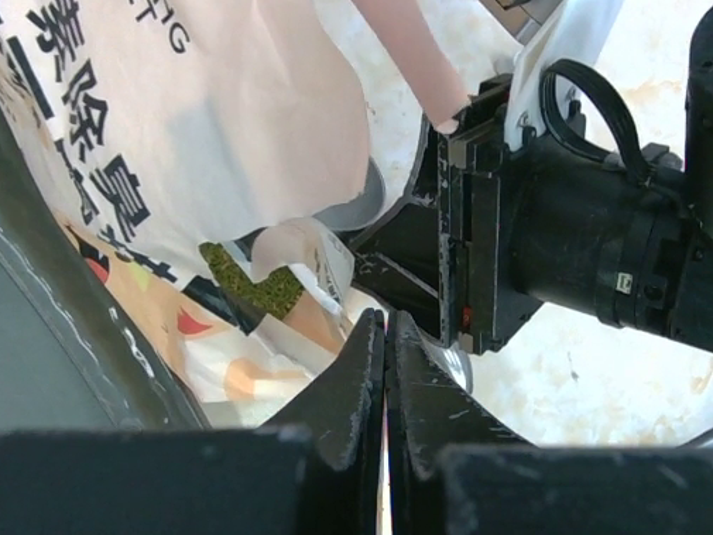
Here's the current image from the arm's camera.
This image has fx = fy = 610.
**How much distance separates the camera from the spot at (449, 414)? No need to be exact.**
About 8 centimetres from the camera.

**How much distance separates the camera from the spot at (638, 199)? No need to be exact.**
About 19 centimetres from the camera.

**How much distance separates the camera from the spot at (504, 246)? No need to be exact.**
About 21 centimetres from the camera.

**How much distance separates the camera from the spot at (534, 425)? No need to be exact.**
About 42 centimetres from the camera.

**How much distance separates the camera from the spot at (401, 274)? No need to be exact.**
About 27 centimetres from the camera.

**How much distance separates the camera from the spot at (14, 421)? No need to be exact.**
About 35 centimetres from the camera.

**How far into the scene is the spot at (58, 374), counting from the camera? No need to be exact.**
It's 36 centimetres away.

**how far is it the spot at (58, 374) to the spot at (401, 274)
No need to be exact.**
Around 22 centimetres.

